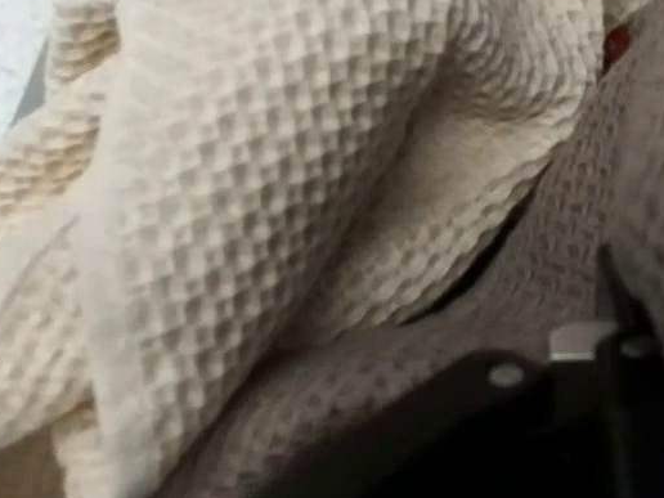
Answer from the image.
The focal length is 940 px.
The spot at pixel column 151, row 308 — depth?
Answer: ~6.2 inches
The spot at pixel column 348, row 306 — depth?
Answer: ~7.4 inches
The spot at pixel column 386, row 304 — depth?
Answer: ~7.6 inches
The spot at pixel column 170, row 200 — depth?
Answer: ~6.3 inches
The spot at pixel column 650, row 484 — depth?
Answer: ~3.5 inches
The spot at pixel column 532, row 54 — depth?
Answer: ~7.3 inches
